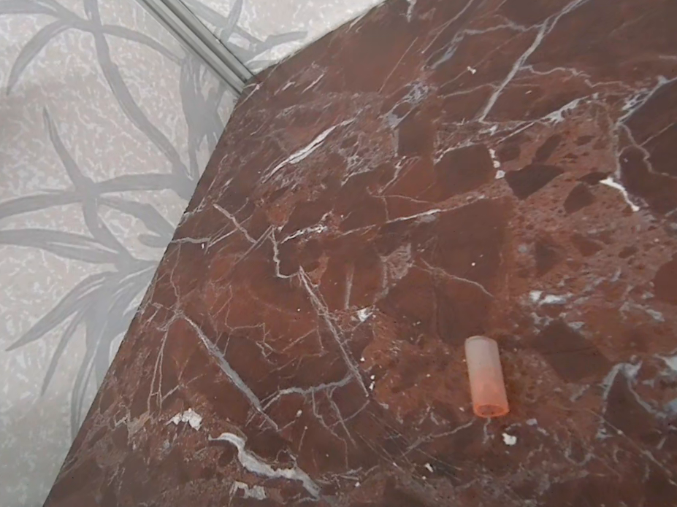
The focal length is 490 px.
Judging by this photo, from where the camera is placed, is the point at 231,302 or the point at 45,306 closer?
the point at 231,302

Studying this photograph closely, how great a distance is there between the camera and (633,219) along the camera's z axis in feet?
0.953

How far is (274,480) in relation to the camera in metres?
0.334

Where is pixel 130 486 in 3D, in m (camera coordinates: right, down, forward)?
(-0.193, 0.205, 0.425)

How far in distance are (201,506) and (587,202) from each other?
31.4cm

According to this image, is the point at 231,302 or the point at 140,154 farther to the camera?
the point at 140,154

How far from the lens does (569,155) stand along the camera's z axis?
0.333 meters

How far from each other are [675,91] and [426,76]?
0.189 metres

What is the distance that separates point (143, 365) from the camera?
20.58 inches

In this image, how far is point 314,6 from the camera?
2.181 ft

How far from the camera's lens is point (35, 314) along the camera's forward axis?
56.9 centimetres

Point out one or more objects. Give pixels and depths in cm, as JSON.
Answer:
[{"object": "lone cap", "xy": [486, 376], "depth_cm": 27.6}]

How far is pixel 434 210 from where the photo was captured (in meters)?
0.376

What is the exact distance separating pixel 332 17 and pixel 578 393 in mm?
539

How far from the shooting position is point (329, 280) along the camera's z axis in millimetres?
405

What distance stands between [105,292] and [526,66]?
1.783 feet

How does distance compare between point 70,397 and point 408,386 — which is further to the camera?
point 70,397

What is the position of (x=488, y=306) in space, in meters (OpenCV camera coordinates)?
(0.079, 0.029, 0.311)
